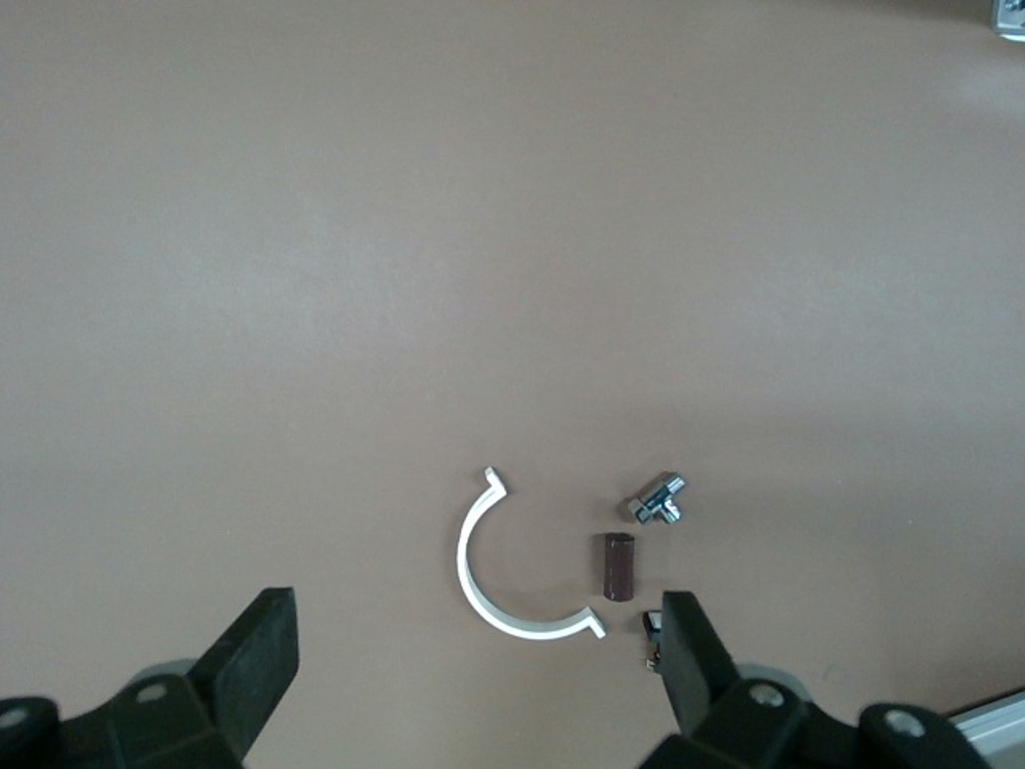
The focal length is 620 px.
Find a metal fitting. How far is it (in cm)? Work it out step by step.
Pixel: (657, 503)
Endpoints: (640, 521), (684, 484)
Apparent span = sqrt((684 - 640)^2 + (521 - 484)^2) = 57 px
Physical span ≈ 5.6 cm
Depth = focal length * physical span / apparent span = 620 * 5.6 / 57 = 60.9 cm
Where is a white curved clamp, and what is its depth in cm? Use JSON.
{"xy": [585, 620], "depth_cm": 61.3}
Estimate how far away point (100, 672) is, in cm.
61.8
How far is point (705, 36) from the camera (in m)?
0.587
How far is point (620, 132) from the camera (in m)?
0.592
